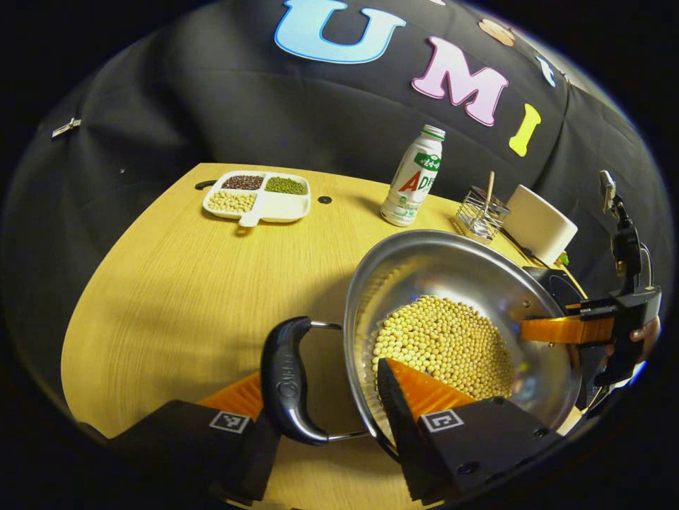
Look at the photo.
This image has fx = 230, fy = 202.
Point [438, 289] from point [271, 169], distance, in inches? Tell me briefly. Around 17.0 inches.
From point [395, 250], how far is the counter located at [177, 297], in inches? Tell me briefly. Just about 8.1 inches.
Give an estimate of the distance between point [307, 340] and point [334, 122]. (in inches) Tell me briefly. ~21.6 inches
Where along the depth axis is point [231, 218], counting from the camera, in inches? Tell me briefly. The depth is 10.9 inches.
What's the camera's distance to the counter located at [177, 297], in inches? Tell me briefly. 6.5 inches or so.
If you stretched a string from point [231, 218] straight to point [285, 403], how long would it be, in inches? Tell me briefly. Roughly 10.7 inches.
